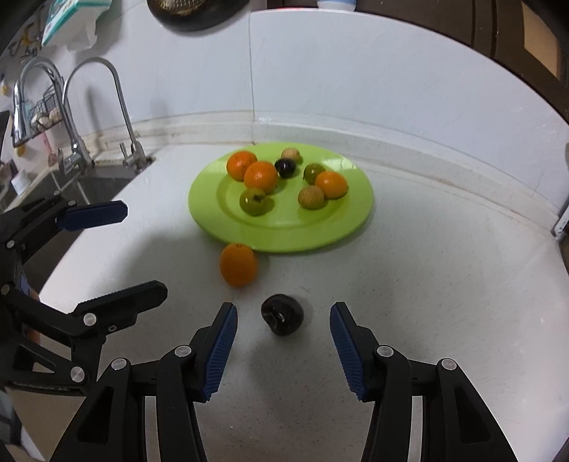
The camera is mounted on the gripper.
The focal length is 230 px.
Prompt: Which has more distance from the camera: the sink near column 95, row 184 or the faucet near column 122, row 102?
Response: the sink

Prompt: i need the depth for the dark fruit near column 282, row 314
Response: 5.7 inches

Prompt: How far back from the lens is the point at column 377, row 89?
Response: 10.6 inches

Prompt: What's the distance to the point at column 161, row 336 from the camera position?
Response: 5.9 inches

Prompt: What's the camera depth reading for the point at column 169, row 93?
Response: 13.7 inches

